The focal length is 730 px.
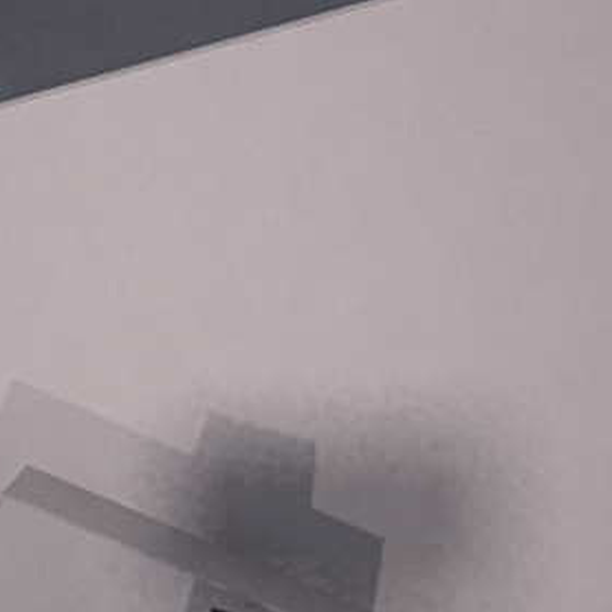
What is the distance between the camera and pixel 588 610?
22.7 centimetres

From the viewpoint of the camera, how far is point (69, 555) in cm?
17.5

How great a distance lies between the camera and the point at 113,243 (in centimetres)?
20.2

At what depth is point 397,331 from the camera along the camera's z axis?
0.214 metres

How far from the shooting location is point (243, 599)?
182 mm

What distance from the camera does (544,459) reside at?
0.222 metres
